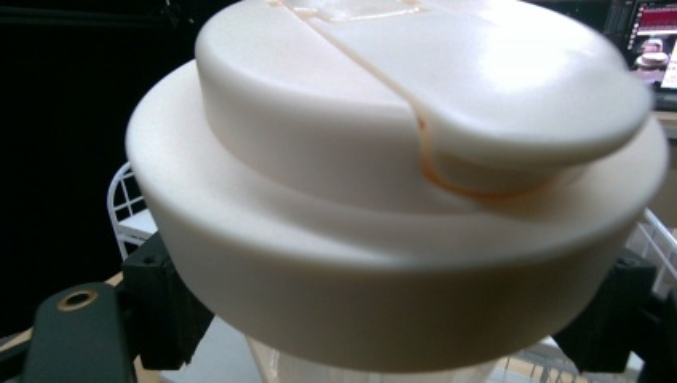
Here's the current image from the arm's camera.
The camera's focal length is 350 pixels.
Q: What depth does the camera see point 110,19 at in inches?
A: 40.8
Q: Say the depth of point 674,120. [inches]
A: 50.1
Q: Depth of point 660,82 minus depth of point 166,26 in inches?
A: 12.3
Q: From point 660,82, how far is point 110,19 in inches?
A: 85.0
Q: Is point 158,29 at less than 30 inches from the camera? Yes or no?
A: no
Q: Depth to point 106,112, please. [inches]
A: 42.5
